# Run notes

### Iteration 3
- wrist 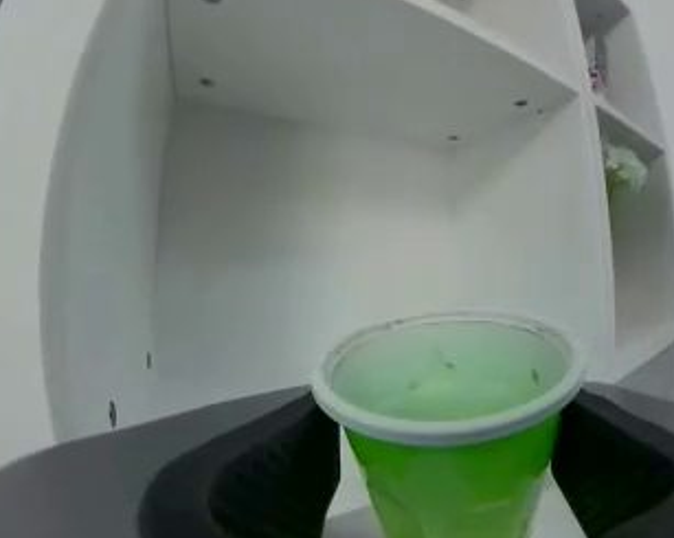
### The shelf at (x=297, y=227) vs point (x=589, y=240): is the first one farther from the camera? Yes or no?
Yes

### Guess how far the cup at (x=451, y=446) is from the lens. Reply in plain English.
The distance from the camera to the cup at (x=451, y=446) comes out to 0.058 m.

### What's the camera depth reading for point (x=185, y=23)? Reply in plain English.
The scene depth at point (x=185, y=23) is 0.225 m.

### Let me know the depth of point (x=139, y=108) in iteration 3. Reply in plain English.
Looking through the camera, point (x=139, y=108) in iteration 3 is about 0.220 m away.


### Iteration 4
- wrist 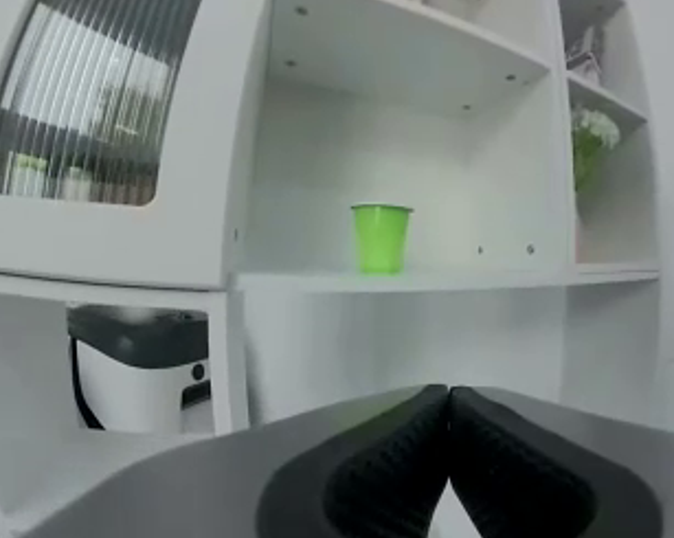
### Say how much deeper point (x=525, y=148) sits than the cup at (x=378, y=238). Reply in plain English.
The additional distance from the camera to point (x=525, y=148), beyond the cup at (x=378, y=238), is 0.059 m.

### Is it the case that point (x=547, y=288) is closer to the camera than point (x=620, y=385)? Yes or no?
No

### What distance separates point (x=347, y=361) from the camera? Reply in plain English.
The image puts point (x=347, y=361) at a depth of 1.112 m.

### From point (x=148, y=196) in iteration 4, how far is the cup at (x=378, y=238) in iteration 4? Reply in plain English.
A string stretched from point (x=148, y=196) in iteration 4 to the cup at (x=378, y=238) in iteration 4 would measure 0.223 m.

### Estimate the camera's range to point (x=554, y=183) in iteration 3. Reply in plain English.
Point (x=554, y=183) in iteration 3 lies at roughly 0.299 m from the camera.

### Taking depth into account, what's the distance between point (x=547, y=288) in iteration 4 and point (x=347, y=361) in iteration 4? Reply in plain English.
A straight line from point (x=547, y=288) in iteration 4 to point (x=347, y=361) in iteration 4 would be 0.673 m long.

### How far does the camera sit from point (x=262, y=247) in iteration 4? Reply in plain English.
The distance between the lens and point (x=262, y=247) in iteration 4 is 0.528 m.

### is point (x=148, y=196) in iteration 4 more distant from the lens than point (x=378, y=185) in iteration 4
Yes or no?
No

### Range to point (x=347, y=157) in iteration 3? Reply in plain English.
Point (x=347, y=157) in iteration 3 sits 0.425 m from the camera.

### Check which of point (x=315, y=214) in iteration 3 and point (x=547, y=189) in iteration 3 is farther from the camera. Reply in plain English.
Of point (x=315, y=214) in iteration 3 and point (x=547, y=189) in iteration 3, the one with the larger depth is point (x=315, y=214) in iteration 3.

